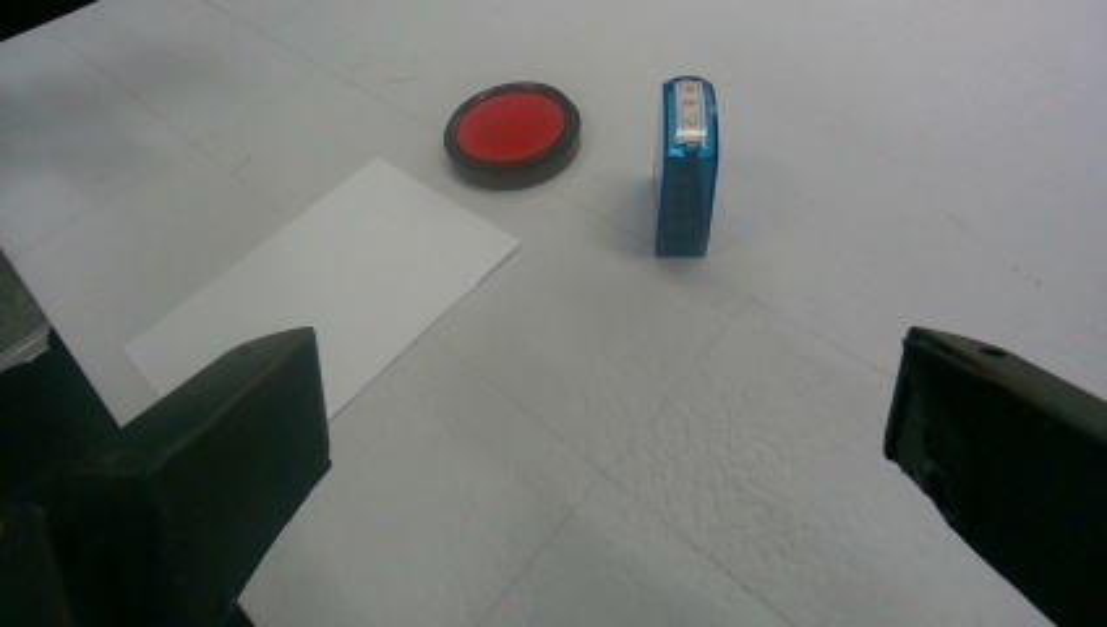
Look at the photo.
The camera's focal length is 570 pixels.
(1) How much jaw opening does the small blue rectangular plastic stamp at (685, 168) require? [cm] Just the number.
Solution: 2.1
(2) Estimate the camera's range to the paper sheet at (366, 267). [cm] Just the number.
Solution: 25.7
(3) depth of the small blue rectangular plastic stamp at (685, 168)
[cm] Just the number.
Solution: 20.2
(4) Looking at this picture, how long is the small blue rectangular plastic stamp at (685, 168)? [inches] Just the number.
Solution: 2.7
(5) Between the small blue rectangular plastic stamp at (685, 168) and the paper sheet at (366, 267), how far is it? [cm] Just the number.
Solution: 14.6
